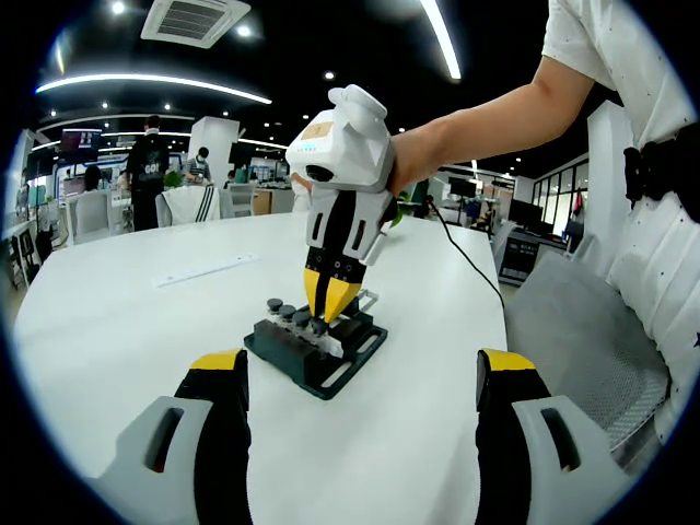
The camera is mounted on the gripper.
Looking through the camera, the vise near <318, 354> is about 21.4 centimeters away.
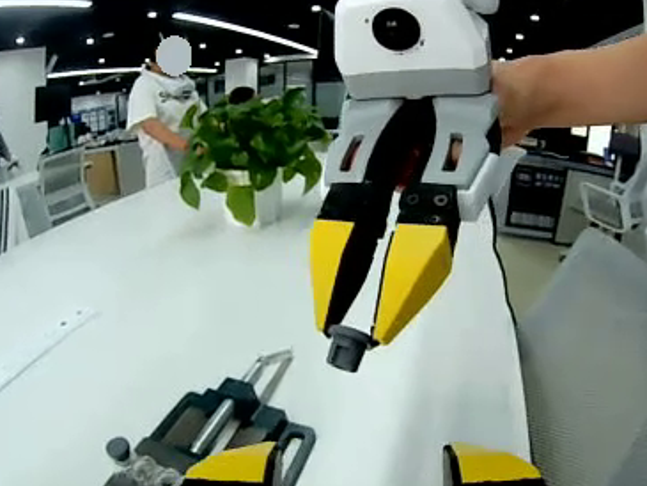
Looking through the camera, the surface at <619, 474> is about 16.3 centimeters away.
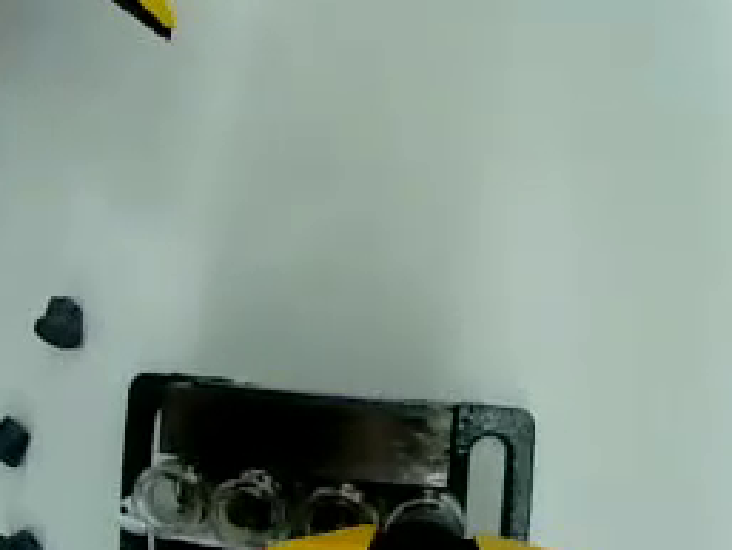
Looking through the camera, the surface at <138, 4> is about 15.4 centimeters away.
